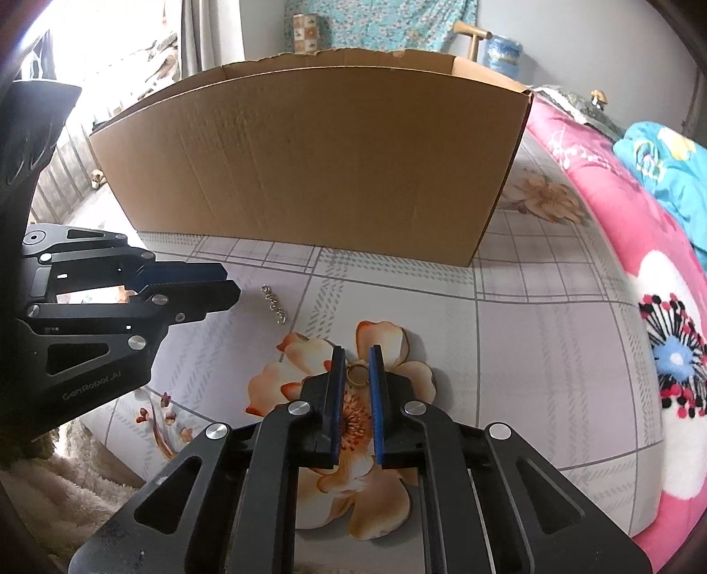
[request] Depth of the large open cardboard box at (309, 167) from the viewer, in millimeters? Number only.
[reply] 126
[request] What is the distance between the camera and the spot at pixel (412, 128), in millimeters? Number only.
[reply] 100
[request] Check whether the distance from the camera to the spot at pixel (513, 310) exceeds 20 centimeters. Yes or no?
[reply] No
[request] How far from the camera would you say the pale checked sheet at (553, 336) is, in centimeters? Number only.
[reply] 12.8
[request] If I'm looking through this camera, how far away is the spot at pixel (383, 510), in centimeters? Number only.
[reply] 8.9
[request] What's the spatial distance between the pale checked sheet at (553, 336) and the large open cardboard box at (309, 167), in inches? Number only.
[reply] 6.4
